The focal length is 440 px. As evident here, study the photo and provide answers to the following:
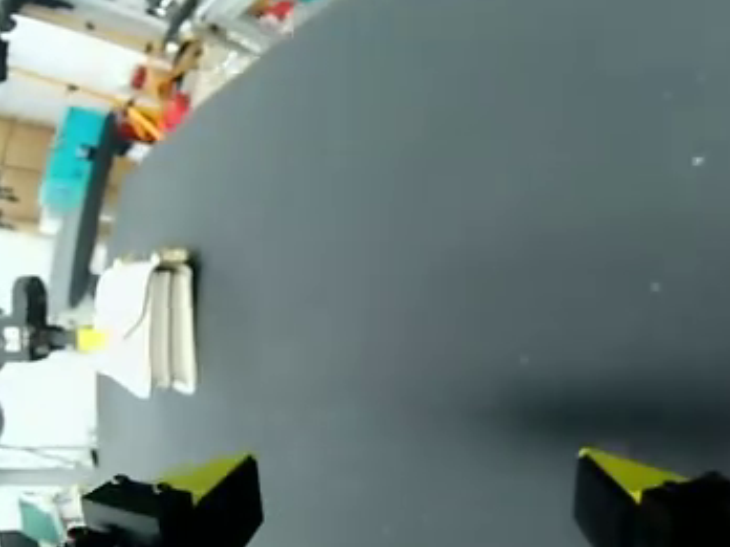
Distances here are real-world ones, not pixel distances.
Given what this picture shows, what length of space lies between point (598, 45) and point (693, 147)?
78 millimetres

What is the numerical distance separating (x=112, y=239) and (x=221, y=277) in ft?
1.84

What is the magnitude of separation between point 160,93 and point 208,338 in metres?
3.46

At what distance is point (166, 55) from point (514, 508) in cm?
388.9

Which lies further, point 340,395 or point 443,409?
point 340,395

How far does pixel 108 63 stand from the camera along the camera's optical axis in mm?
2835

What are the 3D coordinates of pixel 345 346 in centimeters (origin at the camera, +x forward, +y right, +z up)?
(27.6, -1.3, -4.6)

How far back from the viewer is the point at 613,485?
8.1cm

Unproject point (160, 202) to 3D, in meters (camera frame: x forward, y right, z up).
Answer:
(0.602, -0.303, 0.106)

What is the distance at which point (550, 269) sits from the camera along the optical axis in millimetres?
191

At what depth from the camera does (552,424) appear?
0.579 ft

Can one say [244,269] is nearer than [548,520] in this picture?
No

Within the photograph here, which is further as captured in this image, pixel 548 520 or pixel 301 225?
pixel 301 225

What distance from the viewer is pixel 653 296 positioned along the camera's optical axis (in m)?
0.15

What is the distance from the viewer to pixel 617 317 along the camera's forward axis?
0.541 ft

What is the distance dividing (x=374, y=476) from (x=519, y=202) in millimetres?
174

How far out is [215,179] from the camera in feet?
1.52

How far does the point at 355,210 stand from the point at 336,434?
145 mm

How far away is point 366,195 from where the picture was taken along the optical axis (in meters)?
0.29

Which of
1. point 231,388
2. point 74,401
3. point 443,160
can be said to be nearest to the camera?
point 443,160

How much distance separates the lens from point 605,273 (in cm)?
17.2

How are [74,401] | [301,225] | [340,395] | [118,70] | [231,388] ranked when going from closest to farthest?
[340,395]
[301,225]
[231,388]
[74,401]
[118,70]

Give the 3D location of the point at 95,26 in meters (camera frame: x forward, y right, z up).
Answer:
(2.559, -2.116, 1.885)
